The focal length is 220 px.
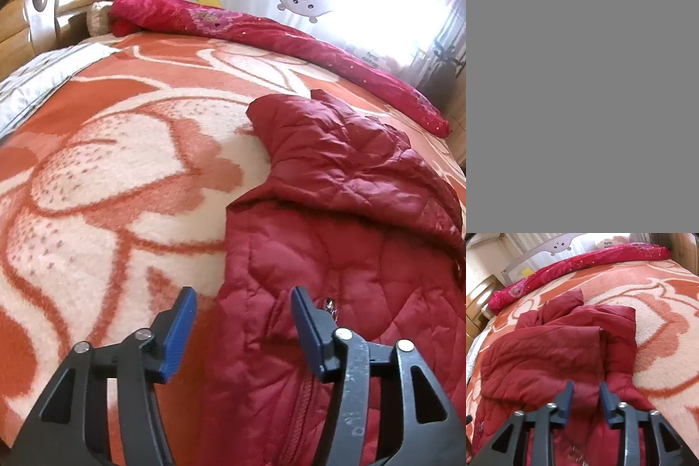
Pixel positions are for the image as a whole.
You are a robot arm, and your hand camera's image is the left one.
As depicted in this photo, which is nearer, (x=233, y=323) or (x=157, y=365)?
(x=157, y=365)

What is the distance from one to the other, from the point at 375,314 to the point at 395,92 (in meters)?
1.09

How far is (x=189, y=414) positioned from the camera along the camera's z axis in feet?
0.39

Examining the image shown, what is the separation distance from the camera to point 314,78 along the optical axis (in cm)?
54.2

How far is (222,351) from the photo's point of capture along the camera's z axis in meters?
0.12

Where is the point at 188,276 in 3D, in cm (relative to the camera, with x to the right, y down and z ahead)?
(-3.7, 3.6, 17.8)

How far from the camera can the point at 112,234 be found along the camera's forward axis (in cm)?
18.3

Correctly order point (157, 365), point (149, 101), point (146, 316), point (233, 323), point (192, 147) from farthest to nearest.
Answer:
point (149, 101) → point (192, 147) → point (146, 316) → point (233, 323) → point (157, 365)

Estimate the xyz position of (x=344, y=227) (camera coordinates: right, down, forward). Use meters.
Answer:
(0.106, -0.006, 0.192)

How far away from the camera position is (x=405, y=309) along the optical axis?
158 millimetres

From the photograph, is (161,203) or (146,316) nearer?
(146,316)

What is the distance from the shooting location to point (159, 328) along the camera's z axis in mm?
82

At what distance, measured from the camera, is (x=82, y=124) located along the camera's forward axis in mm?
256

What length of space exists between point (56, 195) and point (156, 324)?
0.22 m

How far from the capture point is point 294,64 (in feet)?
1.92

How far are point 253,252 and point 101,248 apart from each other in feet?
0.44

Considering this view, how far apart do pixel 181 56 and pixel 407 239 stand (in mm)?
645
